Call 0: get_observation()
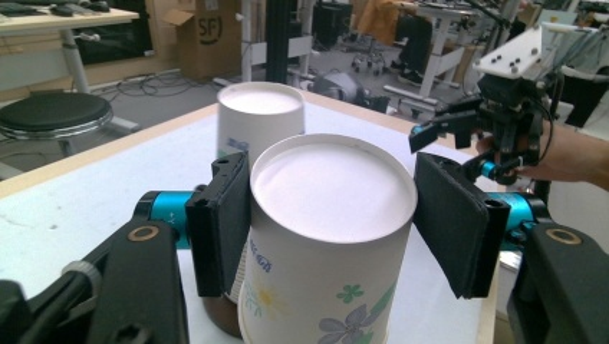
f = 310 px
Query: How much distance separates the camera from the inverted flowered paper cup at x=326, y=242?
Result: 7.7 centimetres
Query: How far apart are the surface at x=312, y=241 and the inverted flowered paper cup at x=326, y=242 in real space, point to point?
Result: 0.4 centimetres
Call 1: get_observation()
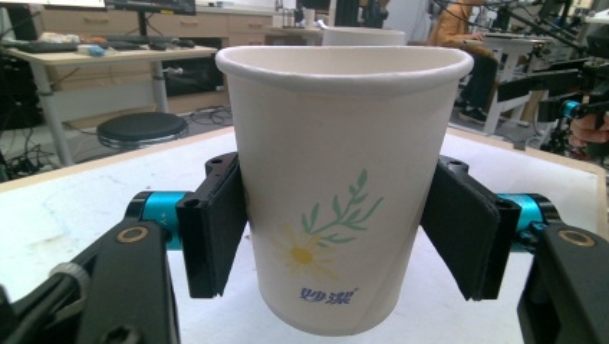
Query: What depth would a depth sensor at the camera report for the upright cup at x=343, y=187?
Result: 7.3 centimetres
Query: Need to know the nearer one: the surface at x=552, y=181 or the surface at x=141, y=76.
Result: the surface at x=552, y=181
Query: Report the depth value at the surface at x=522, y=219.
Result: 7.4 centimetres
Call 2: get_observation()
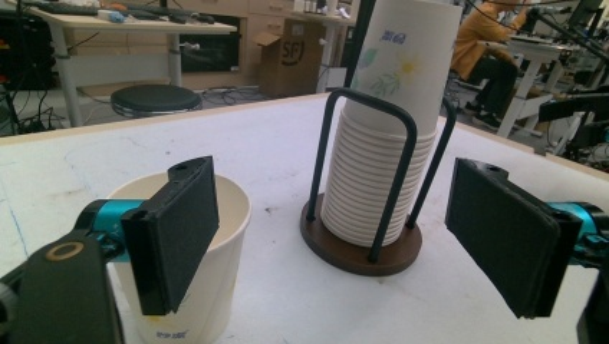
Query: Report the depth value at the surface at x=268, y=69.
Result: 267.2 centimetres
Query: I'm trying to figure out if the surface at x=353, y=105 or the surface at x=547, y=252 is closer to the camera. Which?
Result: the surface at x=547, y=252
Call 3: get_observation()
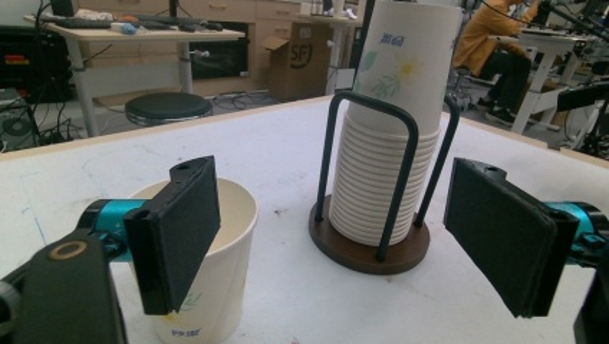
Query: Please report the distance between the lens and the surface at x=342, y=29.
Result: 221.2 centimetres
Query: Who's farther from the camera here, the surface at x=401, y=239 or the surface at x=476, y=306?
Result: the surface at x=401, y=239
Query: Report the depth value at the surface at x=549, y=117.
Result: 279.7 centimetres
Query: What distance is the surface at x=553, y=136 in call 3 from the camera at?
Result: 258.1 centimetres
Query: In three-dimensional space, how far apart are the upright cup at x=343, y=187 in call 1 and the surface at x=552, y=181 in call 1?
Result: 52.0 centimetres
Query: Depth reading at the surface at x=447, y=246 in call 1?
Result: 8.6 centimetres
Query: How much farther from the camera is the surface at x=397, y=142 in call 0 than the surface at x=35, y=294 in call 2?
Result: 53.2 centimetres
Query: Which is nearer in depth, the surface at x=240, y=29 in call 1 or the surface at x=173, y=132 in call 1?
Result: the surface at x=173, y=132 in call 1
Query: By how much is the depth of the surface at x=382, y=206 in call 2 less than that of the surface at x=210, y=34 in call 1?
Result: 234.5 centimetres
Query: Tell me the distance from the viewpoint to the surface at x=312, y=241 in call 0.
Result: 7.8 centimetres
